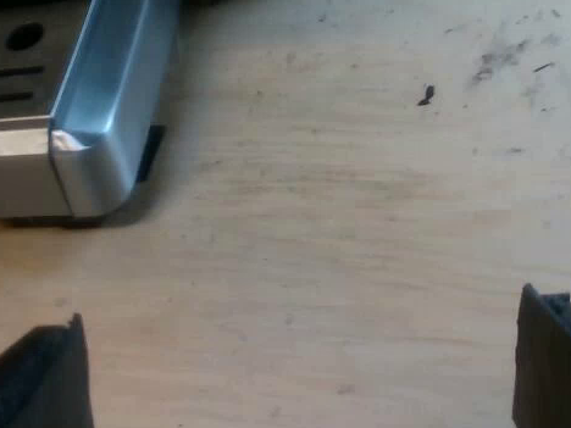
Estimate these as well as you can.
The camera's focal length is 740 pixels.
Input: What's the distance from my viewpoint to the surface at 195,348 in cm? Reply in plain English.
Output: From the viewpoint of this photo, the surface at 195,348 is 31.1 cm away.
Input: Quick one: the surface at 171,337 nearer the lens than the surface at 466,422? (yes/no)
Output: no
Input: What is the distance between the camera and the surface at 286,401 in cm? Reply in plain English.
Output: From the look of it, the surface at 286,401 is 29.0 cm from the camera.
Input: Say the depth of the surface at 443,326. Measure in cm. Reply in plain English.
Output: The depth of the surface at 443,326 is 29.5 cm.
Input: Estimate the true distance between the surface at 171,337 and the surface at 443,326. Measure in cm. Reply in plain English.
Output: The real-world distance between the surface at 171,337 and the surface at 443,326 is approximately 11.3 cm.
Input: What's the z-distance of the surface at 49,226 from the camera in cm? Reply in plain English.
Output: Relative to the camera, the surface at 49,226 sits at a depth of 36.5 cm.
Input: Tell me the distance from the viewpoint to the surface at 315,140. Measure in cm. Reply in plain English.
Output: The depth of the surface at 315,140 is 36.4 cm.
